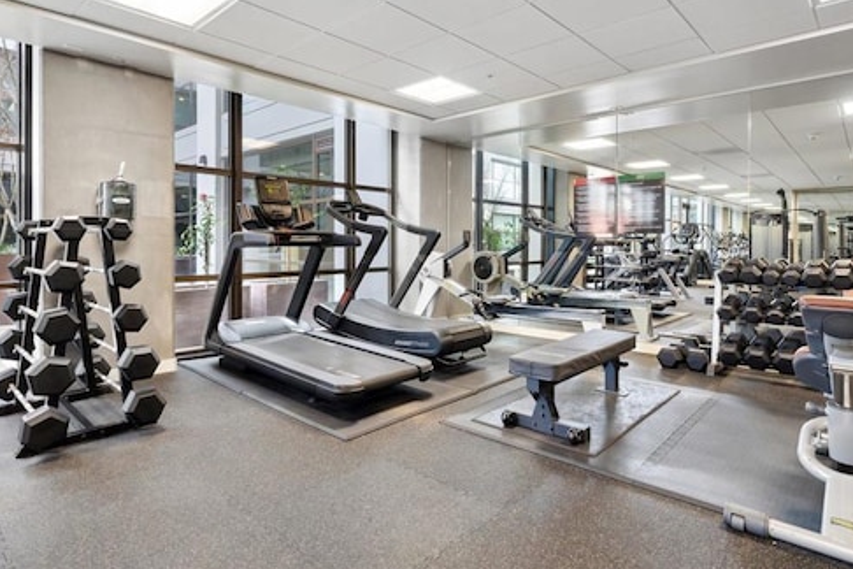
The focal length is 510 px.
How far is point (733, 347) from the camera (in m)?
4.711
